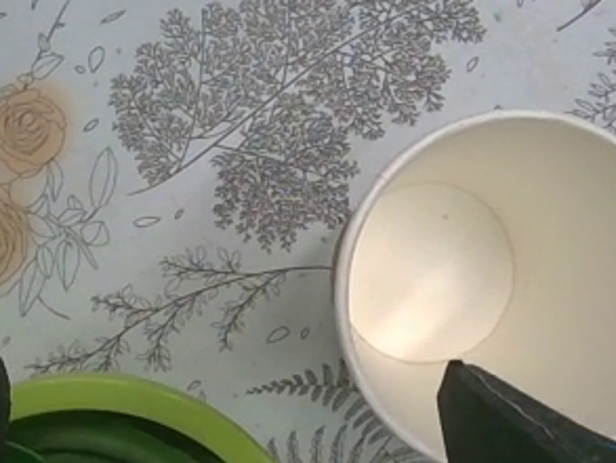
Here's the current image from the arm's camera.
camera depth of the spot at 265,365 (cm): 28
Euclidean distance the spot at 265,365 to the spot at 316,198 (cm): 6
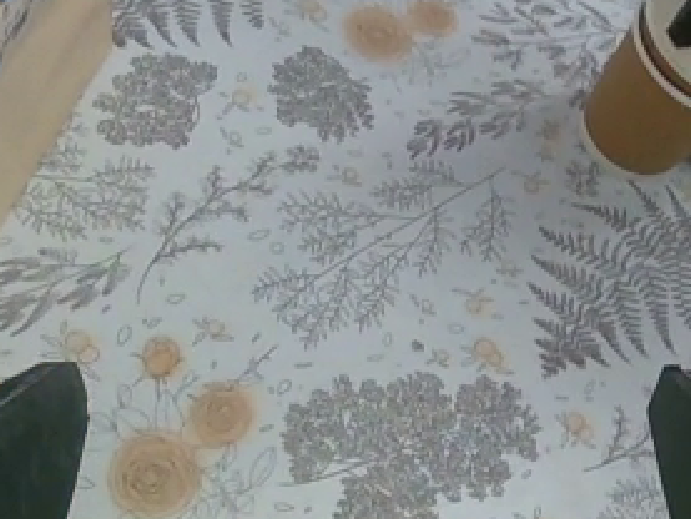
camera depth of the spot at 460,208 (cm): 54
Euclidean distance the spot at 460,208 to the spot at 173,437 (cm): 20
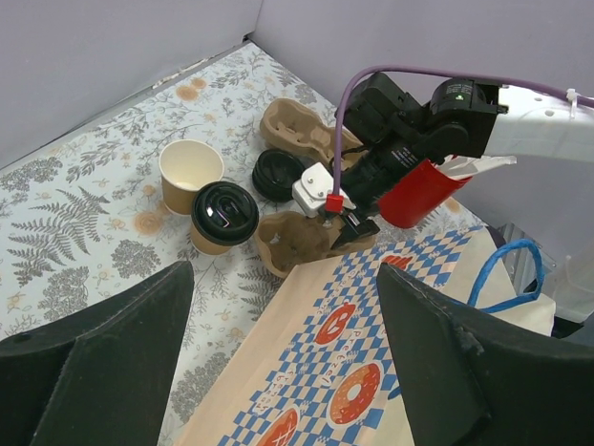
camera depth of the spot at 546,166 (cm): 75
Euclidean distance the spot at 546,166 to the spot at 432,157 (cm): 48
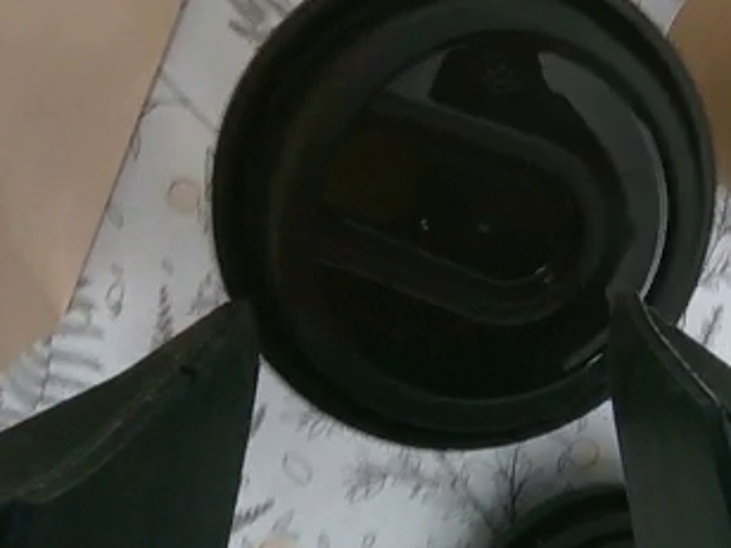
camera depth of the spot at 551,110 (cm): 15
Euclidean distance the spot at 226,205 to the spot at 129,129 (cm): 10
